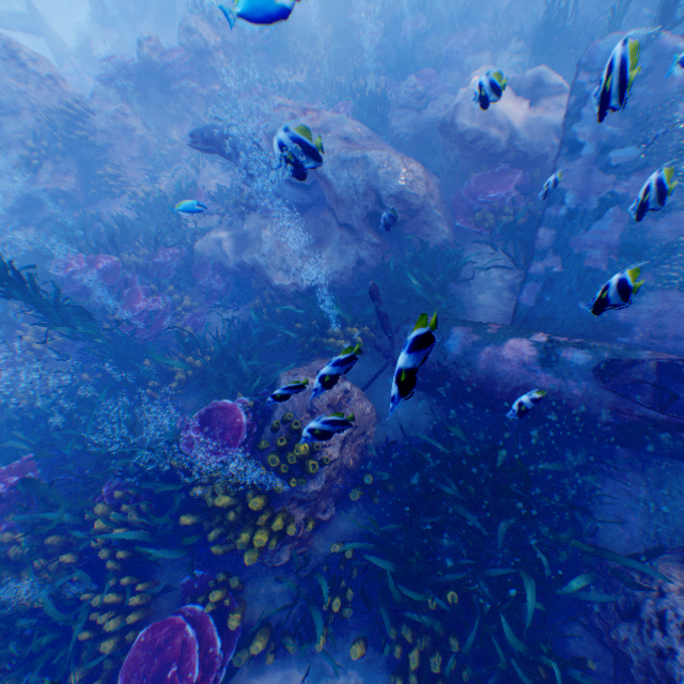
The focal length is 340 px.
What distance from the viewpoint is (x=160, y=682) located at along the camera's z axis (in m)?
3.95

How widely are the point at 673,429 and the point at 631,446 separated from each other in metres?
0.65

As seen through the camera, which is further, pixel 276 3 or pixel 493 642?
pixel 493 642

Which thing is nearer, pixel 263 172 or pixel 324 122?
pixel 263 172

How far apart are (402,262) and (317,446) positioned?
5066 mm

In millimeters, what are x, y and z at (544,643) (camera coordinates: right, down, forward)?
(2528, 3769, 4270)

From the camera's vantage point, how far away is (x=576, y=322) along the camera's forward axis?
19.3 ft

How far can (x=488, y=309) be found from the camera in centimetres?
691

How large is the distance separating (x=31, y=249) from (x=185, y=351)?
726 cm

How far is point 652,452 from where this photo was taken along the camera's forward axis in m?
4.52

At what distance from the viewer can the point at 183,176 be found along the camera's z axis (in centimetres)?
1205

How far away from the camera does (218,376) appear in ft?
24.8

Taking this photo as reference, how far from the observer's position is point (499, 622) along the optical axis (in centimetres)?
407

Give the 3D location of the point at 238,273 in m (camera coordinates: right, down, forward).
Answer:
(-3.08, -2.06, 10.23)

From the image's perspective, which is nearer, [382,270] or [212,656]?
[212,656]

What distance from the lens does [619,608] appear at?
393 cm

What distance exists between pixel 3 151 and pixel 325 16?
12272mm

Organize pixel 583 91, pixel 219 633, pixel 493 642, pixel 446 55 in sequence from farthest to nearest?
pixel 446 55, pixel 583 91, pixel 219 633, pixel 493 642

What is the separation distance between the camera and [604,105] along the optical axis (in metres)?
2.60

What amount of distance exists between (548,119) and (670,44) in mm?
2037

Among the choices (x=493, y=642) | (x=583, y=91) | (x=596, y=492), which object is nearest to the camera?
(x=493, y=642)

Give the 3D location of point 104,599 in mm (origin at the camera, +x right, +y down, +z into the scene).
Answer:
(-3238, 3499, 4656)

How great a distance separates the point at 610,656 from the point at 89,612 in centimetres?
659
